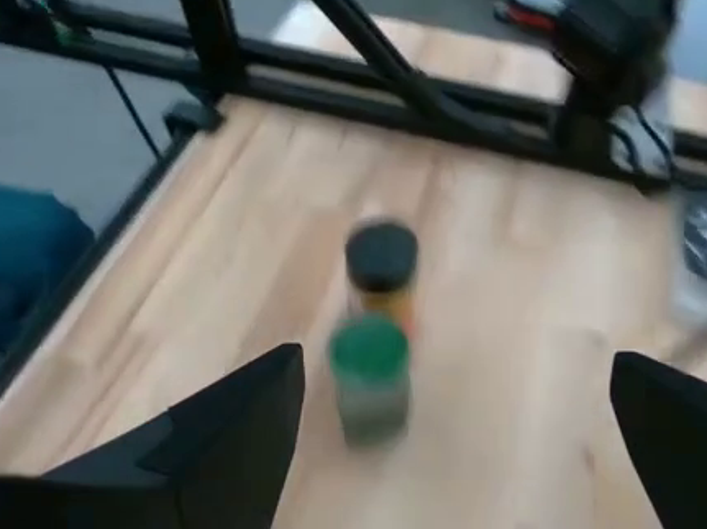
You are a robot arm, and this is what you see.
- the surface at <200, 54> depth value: 55 centimeters.
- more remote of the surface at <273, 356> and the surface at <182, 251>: The surface at <182, 251>.
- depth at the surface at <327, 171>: 51 centimeters.
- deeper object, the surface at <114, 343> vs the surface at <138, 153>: The surface at <138, 153>.
